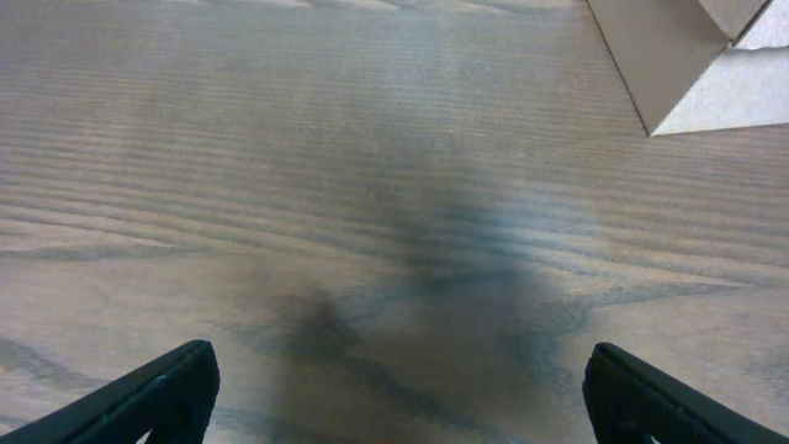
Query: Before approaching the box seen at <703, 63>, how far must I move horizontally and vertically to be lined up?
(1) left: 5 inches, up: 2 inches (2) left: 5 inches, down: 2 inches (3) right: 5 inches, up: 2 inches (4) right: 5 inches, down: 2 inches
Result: (3)
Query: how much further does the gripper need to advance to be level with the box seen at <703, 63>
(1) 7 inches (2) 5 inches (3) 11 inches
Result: (2)
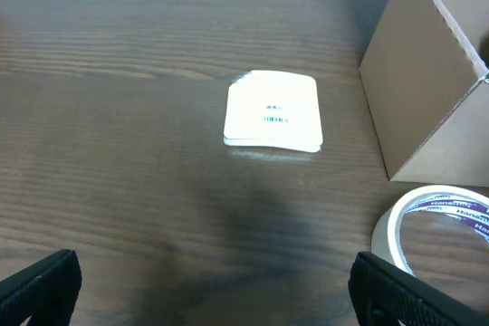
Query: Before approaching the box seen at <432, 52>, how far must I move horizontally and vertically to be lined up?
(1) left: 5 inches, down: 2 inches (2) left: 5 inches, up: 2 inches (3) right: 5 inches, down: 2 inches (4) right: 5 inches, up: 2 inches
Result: (4)
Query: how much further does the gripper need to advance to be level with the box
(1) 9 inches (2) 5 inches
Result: (2)
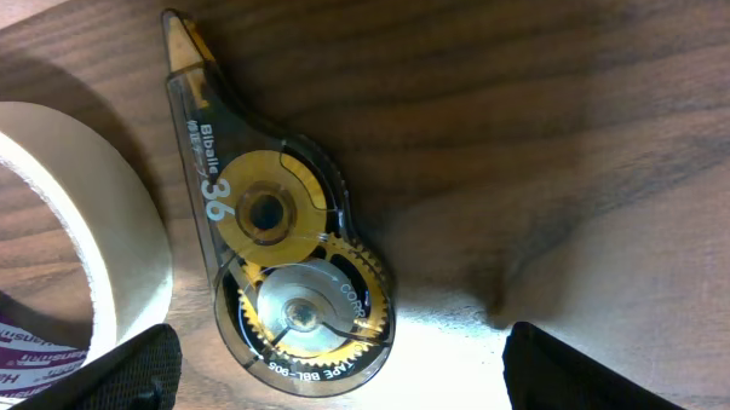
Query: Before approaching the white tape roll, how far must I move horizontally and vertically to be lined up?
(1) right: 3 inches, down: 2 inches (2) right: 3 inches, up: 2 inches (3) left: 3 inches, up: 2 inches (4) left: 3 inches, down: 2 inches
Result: (3)
